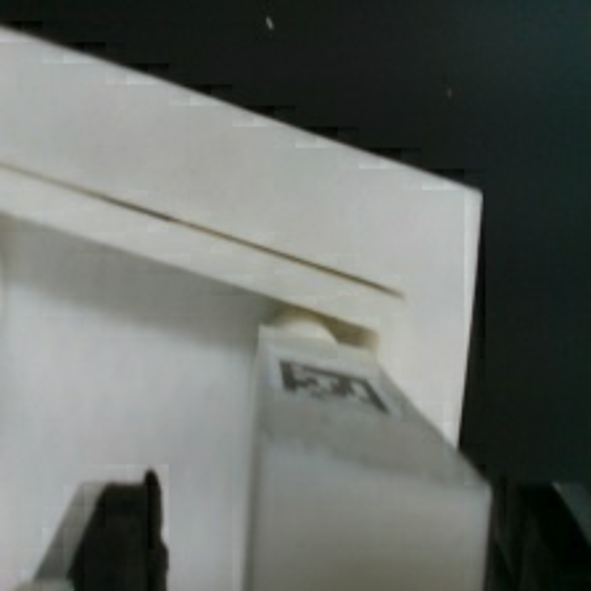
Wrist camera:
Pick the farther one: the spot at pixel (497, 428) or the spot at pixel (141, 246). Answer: the spot at pixel (497, 428)
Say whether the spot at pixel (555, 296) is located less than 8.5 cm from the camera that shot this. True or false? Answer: false
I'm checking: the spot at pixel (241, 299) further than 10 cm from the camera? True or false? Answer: true
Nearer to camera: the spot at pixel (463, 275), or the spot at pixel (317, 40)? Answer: the spot at pixel (463, 275)
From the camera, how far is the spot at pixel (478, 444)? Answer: 15.5 cm
